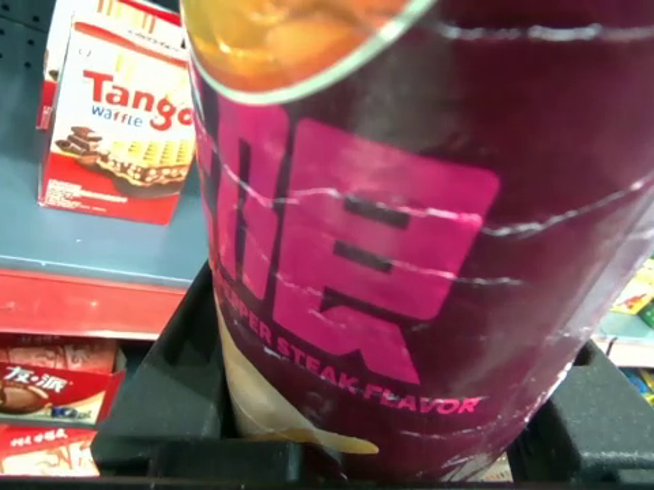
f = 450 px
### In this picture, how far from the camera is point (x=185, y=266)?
33.1 cm

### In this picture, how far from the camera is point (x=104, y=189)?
31.5 cm

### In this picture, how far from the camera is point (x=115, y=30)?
26.3 cm

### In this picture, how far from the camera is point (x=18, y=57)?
41.8 cm

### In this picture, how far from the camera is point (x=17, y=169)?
32.5 cm

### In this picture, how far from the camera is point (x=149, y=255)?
32.2 cm

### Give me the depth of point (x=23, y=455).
43.1 cm

